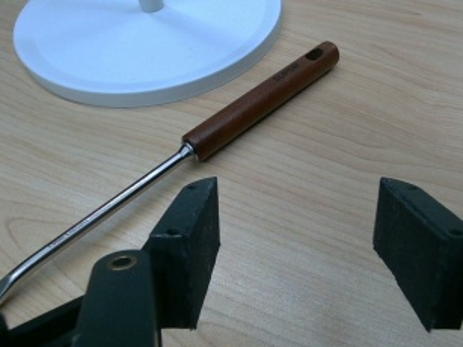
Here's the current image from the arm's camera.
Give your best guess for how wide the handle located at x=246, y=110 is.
roughly 1.7 cm

